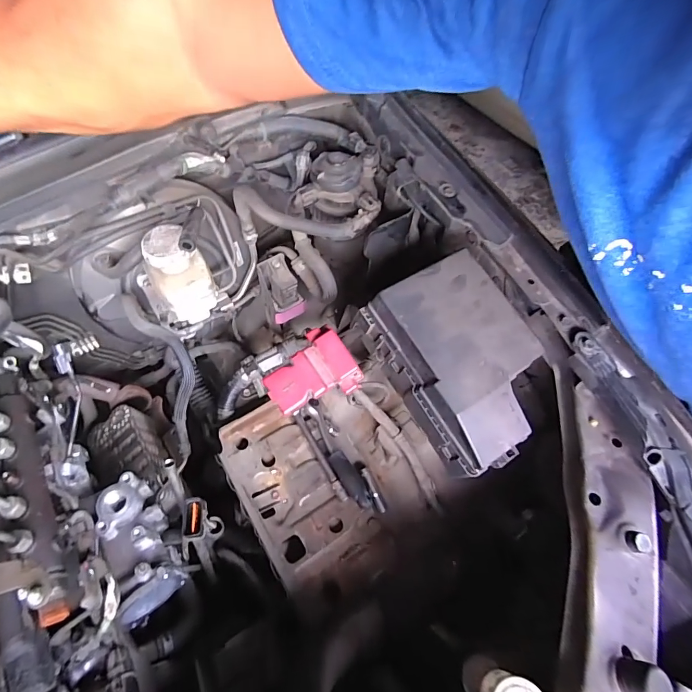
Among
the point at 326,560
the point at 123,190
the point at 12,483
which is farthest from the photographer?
the point at 326,560

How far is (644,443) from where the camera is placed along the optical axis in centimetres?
42.1

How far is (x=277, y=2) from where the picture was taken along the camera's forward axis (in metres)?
0.195

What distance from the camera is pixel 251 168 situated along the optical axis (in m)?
0.610

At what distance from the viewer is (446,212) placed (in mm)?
497

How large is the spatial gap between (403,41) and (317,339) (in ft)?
0.975

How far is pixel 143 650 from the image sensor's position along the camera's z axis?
0.482 m

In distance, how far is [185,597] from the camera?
565 millimetres

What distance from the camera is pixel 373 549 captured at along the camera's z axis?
55.2cm

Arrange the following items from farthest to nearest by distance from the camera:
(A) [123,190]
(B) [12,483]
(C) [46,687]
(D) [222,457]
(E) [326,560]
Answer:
(D) [222,457], (E) [326,560], (A) [123,190], (B) [12,483], (C) [46,687]

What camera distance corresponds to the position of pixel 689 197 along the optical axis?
0.186m

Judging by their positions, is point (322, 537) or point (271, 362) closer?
point (322, 537)

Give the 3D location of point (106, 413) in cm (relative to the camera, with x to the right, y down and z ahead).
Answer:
(-40.8, 11.4, 67.1)

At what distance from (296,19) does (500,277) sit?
401 millimetres

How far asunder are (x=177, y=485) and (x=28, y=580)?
0.559 feet

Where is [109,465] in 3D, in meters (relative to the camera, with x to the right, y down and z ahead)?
(-0.361, 0.183, 0.603)

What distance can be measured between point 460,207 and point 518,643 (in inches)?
19.29

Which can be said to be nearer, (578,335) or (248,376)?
(578,335)

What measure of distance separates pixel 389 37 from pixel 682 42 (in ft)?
0.383

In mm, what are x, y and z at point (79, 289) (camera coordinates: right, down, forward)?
(-364, -77, 534)

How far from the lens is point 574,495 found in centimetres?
40.8

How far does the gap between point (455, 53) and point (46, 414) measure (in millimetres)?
539

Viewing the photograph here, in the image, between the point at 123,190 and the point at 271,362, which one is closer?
the point at 123,190
